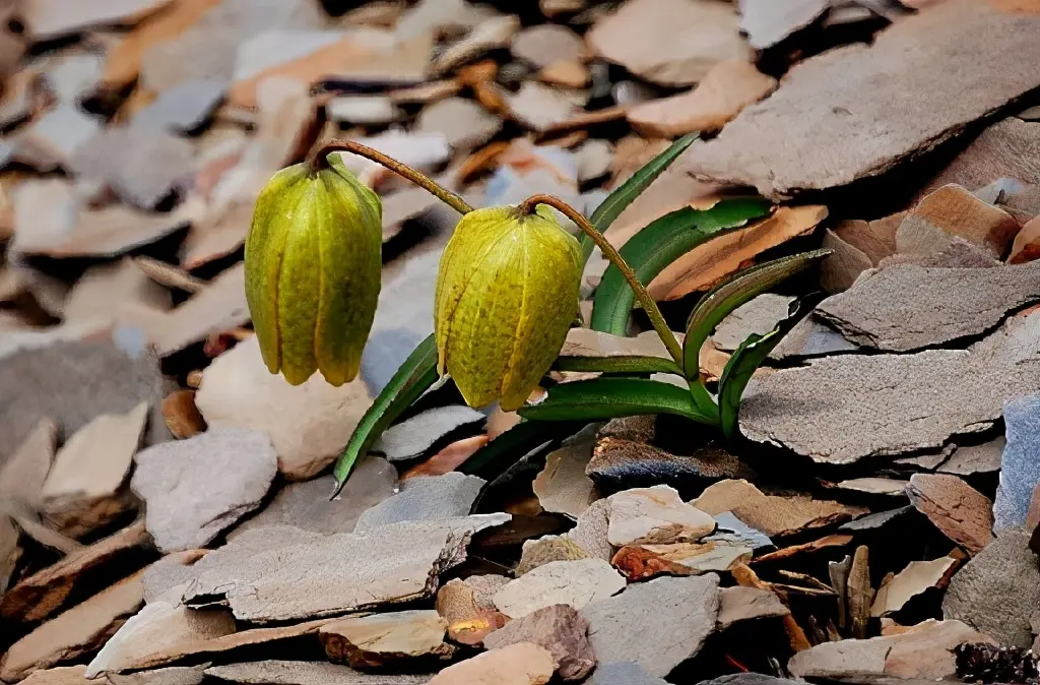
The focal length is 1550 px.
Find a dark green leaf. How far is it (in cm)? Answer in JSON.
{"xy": [613, 400], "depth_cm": 25.3}
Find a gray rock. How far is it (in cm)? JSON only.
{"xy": [331, 569], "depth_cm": 24.1}
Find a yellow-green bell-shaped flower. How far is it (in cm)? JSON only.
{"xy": [314, 270], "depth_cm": 23.4}
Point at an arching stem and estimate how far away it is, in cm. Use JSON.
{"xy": [615, 261], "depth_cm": 23.2}
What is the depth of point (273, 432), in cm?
29.2
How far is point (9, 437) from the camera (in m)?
0.313
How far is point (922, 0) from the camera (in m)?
0.322
